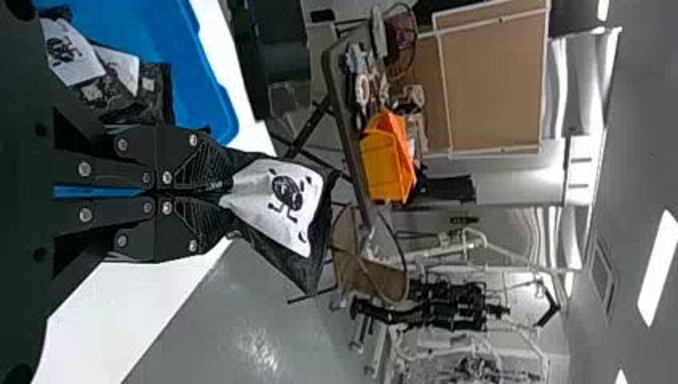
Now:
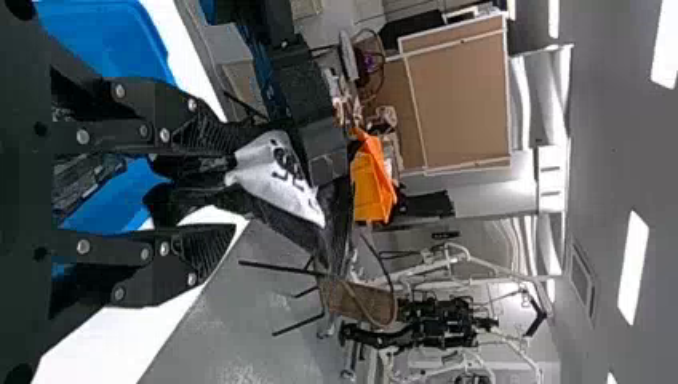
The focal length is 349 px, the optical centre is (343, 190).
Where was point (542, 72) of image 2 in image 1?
[585, 57]
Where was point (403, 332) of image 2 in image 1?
[413, 310]
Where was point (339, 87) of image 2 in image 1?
[367, 63]
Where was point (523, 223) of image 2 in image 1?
[547, 213]
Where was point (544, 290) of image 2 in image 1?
[561, 282]
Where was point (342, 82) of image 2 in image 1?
[371, 59]
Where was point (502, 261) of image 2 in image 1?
[521, 250]
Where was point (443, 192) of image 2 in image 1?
[467, 177]
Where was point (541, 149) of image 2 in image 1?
[574, 139]
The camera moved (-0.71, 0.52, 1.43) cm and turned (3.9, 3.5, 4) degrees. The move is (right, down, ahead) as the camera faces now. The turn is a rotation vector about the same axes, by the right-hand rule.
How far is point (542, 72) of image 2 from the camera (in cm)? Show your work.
Same point in image 1: (585, 57)
Lens distortion: small
Without the rotation = (585, 57) rotated by (-3.9, -3.5, -4) degrees = (541, 73)
Parallax in x = 541 − 542 = -1 px, too small to triangulate
Depth ≈ 350.8 cm
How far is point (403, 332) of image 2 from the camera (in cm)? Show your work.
Same point in image 1: (413, 310)
Lens distortion: small
Without the rotation = (413, 310) rotated by (-3.9, -3.5, -4) degrees = (402, 331)
Parallax in x = 402 − 403 = -1 px, too small to triangulate
Depth ≈ 306.5 cm
